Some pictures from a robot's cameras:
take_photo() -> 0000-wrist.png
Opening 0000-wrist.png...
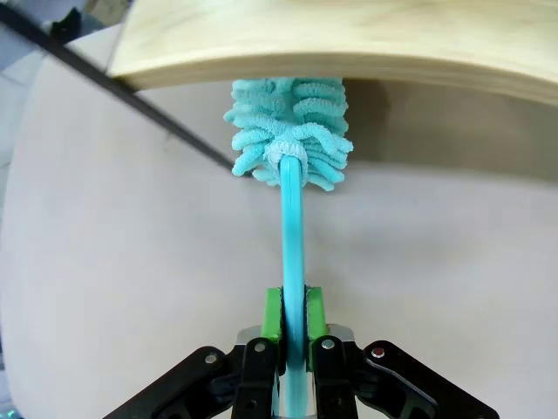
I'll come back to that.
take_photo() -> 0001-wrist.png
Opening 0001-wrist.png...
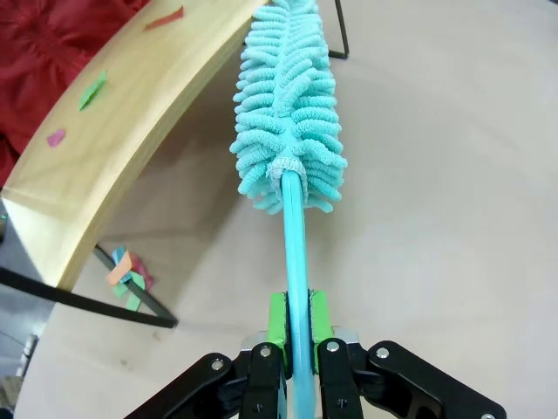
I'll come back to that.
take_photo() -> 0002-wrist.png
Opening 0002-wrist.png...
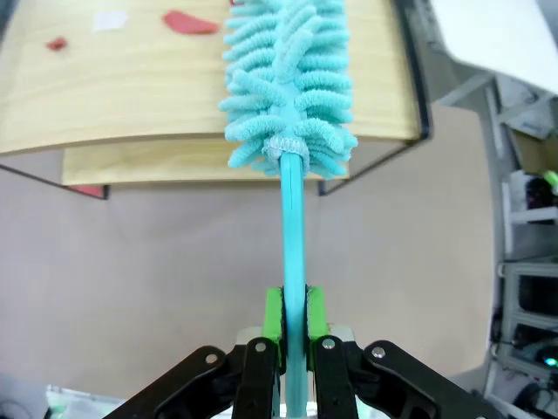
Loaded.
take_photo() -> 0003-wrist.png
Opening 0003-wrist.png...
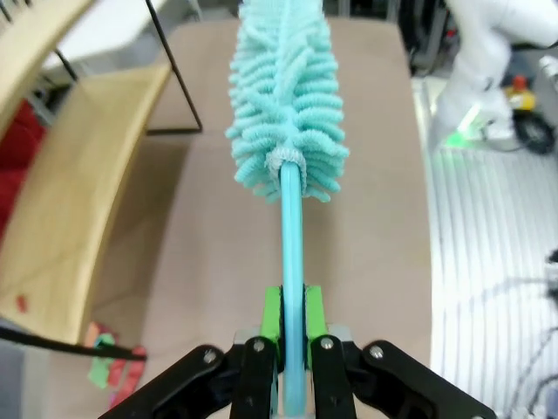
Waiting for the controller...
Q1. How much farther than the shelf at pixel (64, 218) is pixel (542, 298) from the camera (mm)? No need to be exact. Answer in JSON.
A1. {"value_mm": 169}

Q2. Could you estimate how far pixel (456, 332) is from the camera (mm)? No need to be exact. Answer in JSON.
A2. {"value_mm": 494}

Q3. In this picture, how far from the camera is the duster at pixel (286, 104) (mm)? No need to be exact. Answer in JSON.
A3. {"value_mm": 173}

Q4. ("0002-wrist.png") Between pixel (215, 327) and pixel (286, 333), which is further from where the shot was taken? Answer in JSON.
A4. {"value": "pixel (215, 327)"}

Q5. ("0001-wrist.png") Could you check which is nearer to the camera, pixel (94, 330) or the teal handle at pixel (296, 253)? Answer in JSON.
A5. {"value": "teal handle at pixel (296, 253)"}

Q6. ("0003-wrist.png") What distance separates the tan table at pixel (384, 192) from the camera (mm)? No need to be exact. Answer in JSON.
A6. {"value_mm": 473}

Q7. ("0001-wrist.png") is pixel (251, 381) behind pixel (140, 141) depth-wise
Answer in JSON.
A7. {"value": false}

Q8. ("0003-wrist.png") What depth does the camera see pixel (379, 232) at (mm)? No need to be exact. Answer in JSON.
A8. {"value_mm": 447}

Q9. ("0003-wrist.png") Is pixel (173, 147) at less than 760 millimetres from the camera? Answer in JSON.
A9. {"value": true}

